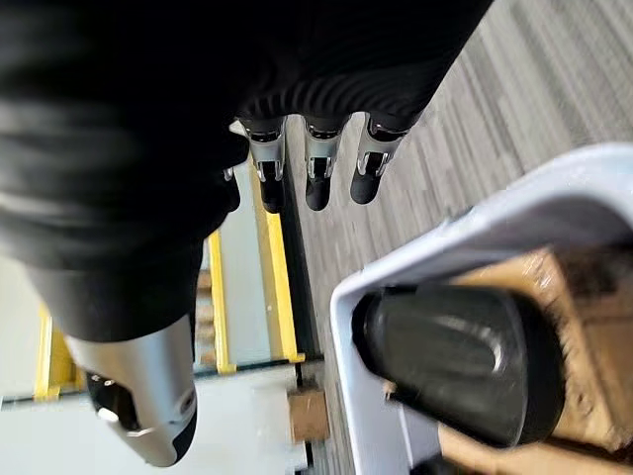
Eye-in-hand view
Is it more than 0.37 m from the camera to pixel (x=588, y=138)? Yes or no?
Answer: Yes
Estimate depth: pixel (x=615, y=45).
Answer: Approx. 45.8 cm
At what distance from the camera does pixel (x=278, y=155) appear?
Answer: Approx. 15.5 cm
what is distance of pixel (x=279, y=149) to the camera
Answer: Approx. 15.2 cm
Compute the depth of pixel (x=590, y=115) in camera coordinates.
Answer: Approx. 49.2 cm
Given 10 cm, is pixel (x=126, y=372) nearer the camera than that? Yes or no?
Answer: Yes
